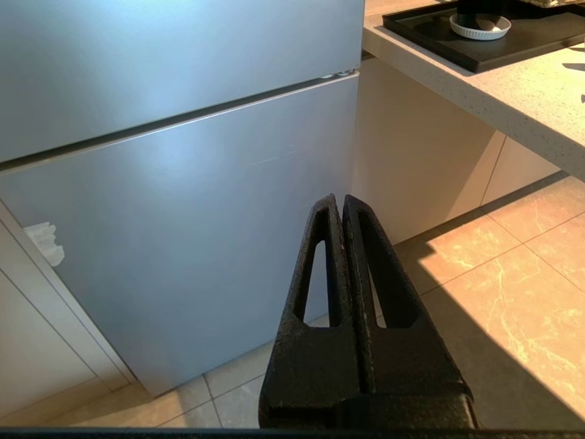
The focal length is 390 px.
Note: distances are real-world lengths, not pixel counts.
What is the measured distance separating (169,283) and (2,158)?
392mm

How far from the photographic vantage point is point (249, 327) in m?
1.102

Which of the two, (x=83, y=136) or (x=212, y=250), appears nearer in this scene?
(x=83, y=136)

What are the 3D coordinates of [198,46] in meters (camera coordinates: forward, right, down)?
(0.571, -0.134, -0.249)

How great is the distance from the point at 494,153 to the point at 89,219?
1.172 m

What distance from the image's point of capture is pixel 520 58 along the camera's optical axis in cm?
61.0

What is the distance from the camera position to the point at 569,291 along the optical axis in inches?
50.86

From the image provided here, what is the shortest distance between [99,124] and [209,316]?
21.94 inches

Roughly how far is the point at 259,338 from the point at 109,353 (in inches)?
15.75

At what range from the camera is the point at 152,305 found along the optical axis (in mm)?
871

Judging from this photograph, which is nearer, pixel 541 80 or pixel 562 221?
pixel 541 80

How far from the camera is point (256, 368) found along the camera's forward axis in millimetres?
1174

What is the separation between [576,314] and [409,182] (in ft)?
2.358

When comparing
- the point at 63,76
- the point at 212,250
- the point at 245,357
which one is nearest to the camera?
the point at 63,76

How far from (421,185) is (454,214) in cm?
29.3

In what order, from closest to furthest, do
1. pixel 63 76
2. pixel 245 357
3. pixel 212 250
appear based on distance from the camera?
pixel 63 76, pixel 212 250, pixel 245 357

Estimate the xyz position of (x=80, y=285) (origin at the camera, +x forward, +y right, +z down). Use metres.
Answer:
(0.751, -0.397, 0.122)

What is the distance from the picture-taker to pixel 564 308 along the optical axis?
1247 millimetres

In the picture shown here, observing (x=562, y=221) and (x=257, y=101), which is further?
(x=562, y=221)

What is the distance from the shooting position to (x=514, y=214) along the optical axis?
60.39 inches

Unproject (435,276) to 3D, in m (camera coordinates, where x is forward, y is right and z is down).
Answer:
(1.365, 0.501, 0.199)

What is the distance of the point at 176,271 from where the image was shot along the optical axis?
83.8 centimetres

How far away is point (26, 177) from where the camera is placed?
1.921 ft
